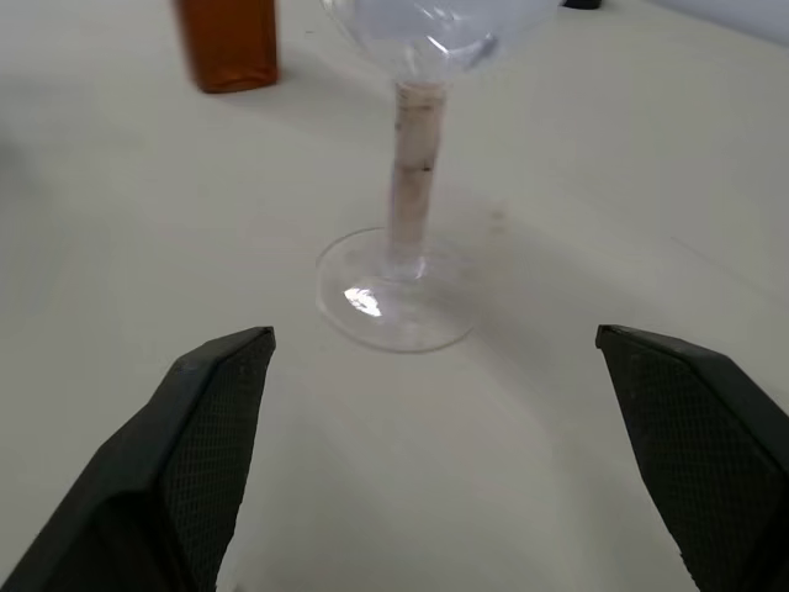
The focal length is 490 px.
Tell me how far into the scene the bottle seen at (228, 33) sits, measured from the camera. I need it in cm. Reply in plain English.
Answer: From the viewpoint of this photo, the bottle seen at (228, 33) is 28.5 cm away.
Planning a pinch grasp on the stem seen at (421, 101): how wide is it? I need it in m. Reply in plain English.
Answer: The breadth of the stem seen at (421, 101) is about 0.012 m.
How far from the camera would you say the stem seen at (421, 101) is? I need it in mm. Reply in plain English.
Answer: In this image, the depth of the stem seen at (421, 101) is roughly 130 mm.
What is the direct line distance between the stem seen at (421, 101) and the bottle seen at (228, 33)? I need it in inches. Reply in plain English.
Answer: Measured point to point, the stem seen at (421, 101) and the bottle seen at (228, 33) are 8.4 in apart.
